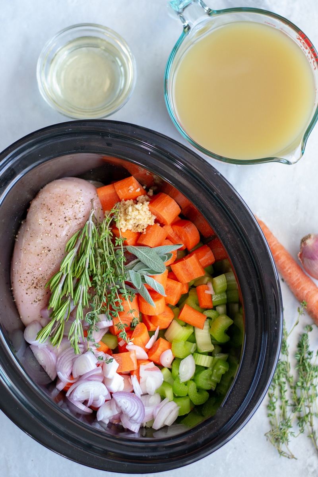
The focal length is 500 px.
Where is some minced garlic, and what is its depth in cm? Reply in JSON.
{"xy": [135, 214], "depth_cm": 47.0}
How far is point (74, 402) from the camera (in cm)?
47.0
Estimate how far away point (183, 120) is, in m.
0.475
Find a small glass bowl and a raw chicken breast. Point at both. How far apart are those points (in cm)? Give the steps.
Small glass bowl: at (86, 72), depth ~ 51.9 cm
Raw chicken breast: at (48, 240), depth ~ 47.6 cm
Difference across the image ~ 17.6 cm
Depth difference = 51.9 - 47.6 = 4.3 cm
Distance = sqrt(difference across the image**2 + depth difference**2) = sqrt(17.6**2 + 4.3**2) = 18.1 cm
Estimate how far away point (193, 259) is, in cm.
48.0
